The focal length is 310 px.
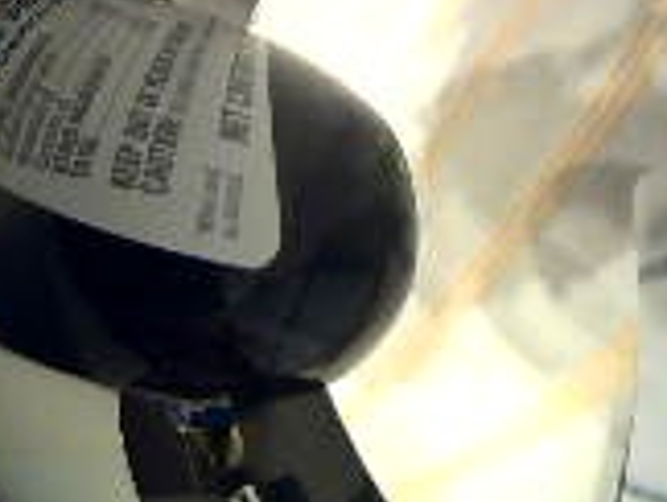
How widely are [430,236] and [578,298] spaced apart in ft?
0.279

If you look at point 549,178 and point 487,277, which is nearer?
point 549,178

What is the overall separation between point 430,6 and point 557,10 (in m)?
0.107

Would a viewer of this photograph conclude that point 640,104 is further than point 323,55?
No

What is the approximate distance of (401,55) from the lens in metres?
0.193

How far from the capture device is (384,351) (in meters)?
0.200

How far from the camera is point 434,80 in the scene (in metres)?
0.163

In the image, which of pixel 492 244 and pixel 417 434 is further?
pixel 417 434

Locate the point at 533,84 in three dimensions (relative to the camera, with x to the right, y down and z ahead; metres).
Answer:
(0.088, -0.074, 0.107)

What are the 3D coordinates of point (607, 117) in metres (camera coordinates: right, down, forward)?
(0.102, -0.047, 0.079)

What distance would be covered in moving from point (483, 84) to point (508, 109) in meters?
0.024

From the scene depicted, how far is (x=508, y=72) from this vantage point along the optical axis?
118mm

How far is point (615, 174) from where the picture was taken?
80mm

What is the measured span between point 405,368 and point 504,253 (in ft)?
0.315

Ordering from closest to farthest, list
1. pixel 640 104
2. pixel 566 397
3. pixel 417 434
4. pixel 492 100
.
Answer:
pixel 640 104 → pixel 566 397 → pixel 492 100 → pixel 417 434

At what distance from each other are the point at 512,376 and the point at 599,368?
0.040 meters

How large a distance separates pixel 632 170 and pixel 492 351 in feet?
0.328

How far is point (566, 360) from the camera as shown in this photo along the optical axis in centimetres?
10.1

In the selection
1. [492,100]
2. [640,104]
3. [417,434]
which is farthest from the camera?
[417,434]

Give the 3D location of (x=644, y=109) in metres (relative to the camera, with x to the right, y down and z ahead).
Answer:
(0.110, -0.046, 0.066)

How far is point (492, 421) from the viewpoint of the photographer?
0.133 m

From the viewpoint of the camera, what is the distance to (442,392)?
0.523ft

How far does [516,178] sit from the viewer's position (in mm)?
118
